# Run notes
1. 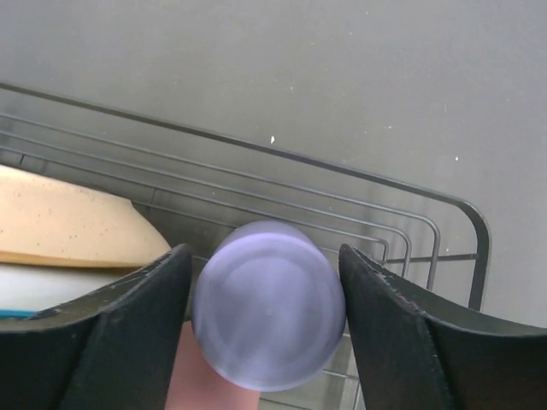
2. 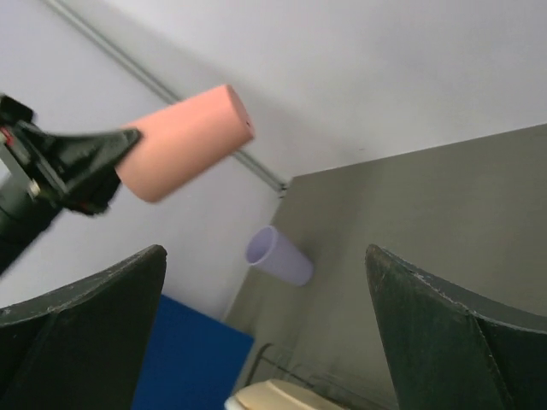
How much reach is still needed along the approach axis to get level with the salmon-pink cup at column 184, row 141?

6.7 inches

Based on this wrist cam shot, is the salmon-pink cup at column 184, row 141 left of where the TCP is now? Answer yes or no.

yes

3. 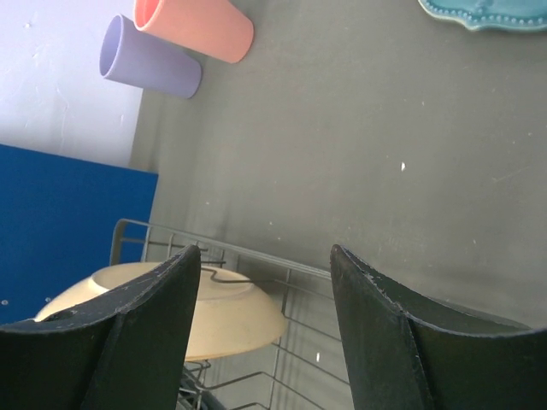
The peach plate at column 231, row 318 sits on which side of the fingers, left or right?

left

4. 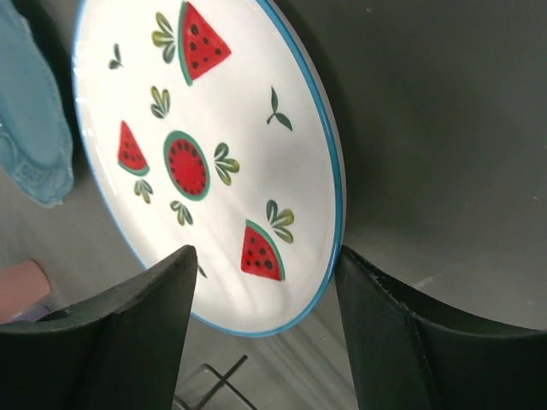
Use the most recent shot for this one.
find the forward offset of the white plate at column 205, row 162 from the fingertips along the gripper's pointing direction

2.4 inches

